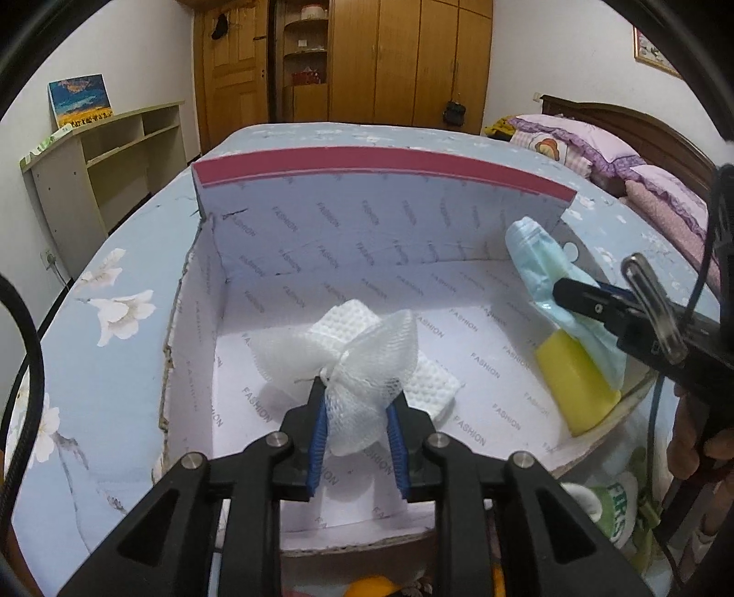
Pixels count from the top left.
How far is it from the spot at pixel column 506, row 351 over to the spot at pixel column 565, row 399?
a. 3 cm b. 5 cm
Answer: b
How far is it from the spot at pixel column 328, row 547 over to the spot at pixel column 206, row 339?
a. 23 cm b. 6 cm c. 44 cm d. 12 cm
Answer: d
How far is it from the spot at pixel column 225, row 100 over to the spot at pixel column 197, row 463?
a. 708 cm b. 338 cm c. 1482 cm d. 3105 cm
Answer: b
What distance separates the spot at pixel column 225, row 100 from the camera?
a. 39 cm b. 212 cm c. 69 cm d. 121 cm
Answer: b
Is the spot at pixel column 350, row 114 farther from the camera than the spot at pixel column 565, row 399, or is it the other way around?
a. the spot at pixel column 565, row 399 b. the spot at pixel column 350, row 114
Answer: b
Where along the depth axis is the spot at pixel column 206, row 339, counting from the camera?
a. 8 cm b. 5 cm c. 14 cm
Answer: c
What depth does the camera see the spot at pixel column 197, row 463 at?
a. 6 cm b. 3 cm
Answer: a
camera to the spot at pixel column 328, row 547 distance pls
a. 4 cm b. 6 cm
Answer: b
